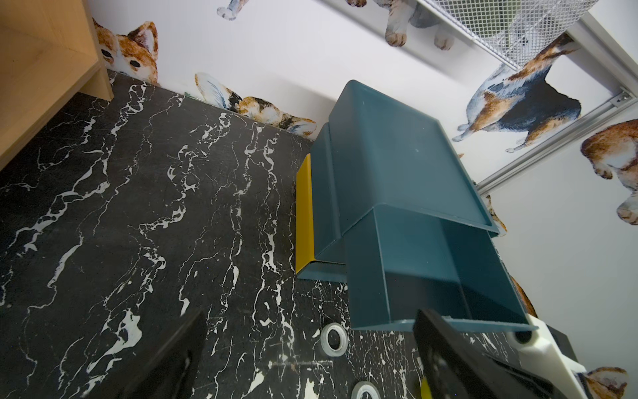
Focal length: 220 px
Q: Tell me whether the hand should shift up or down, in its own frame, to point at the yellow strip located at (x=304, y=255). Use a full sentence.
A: To aim directly at the yellow strip located at (x=304, y=255), the end effector must shift, in its own frame, down.
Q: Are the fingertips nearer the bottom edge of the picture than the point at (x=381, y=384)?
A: No.
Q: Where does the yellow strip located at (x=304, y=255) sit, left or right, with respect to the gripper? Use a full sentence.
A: Horizontally, the yellow strip located at (x=304, y=255) is offset from the gripper to the left.
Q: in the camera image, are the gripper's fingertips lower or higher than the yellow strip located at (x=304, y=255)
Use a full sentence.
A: The gripper's fingertips are lower in the camera image.
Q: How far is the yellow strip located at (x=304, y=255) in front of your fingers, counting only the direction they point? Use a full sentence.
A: For the fingertips to be even with the yellow strip located at (x=304, y=255), the arm must advance 0.209 metres.
